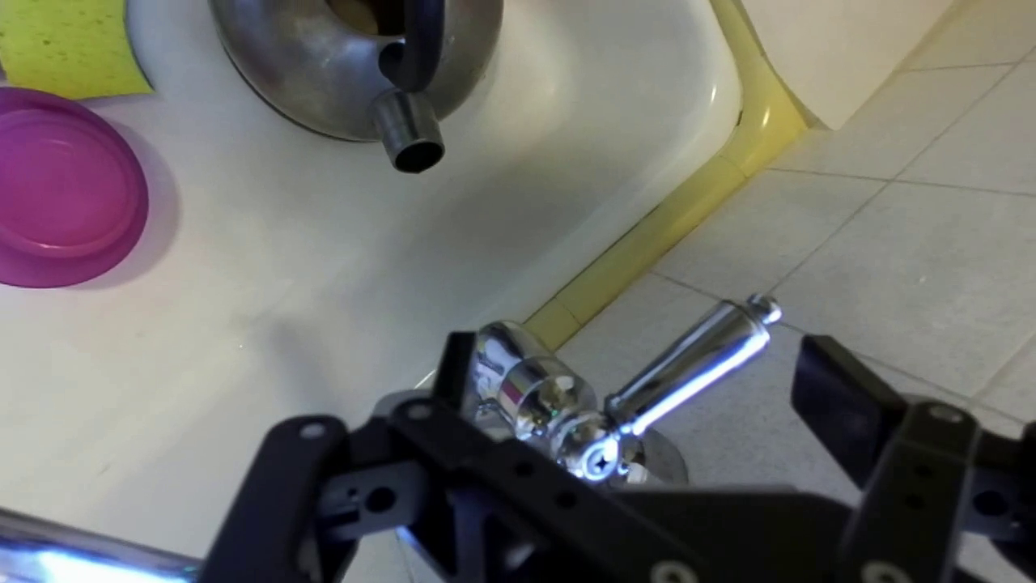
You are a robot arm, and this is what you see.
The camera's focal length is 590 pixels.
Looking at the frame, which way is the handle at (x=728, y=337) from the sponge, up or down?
down
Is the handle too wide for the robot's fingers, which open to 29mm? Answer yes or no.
no
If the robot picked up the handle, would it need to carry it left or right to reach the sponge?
left
